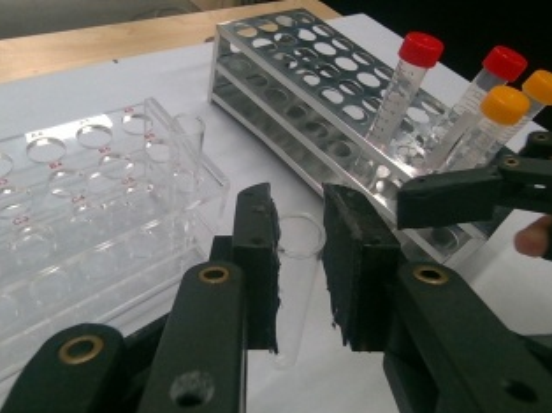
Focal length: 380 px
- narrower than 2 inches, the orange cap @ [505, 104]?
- Yes
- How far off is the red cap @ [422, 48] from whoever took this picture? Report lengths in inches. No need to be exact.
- Around 8 inches.
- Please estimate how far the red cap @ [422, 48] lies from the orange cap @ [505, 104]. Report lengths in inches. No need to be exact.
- About 2 inches apart.
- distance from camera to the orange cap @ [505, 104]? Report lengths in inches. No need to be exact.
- I'd estimate 8 inches.
